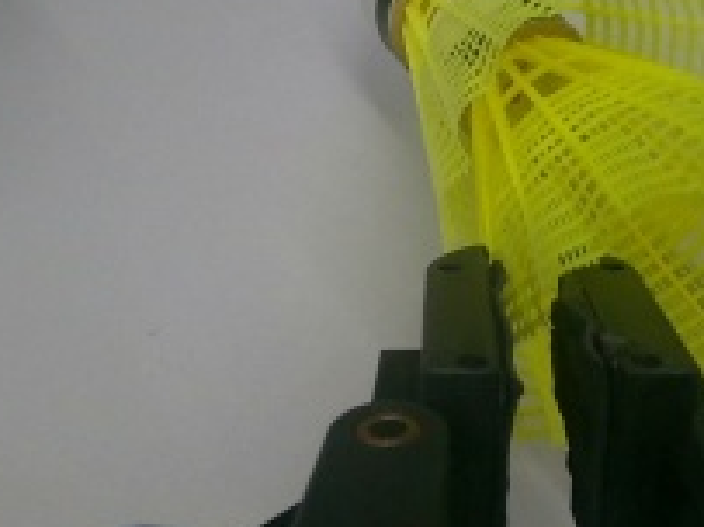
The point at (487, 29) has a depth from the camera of 0.100 meters.
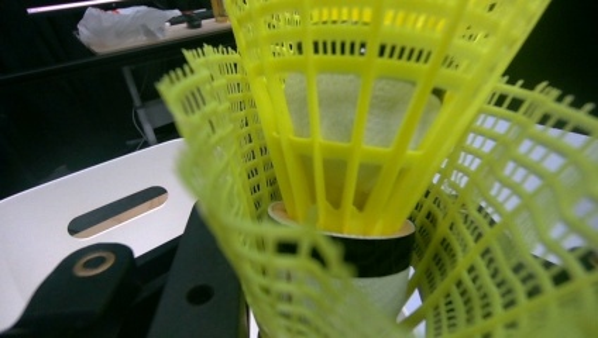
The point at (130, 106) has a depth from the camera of 1.539 meters.
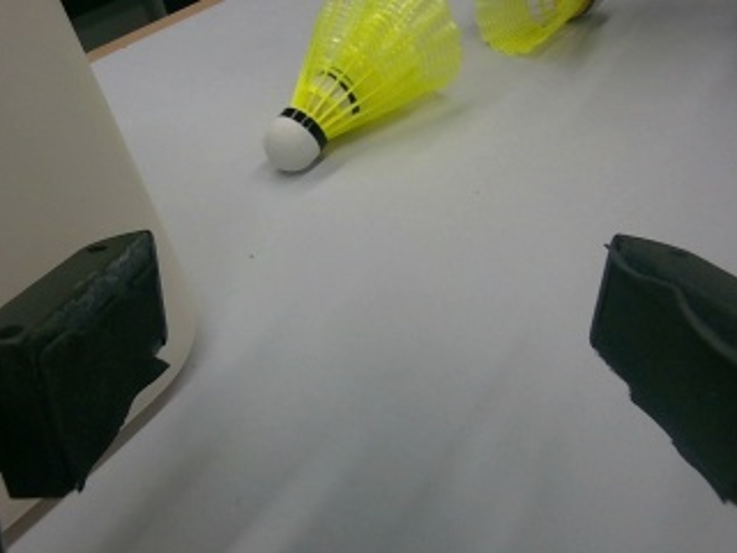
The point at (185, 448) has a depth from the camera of 0.147 meters.
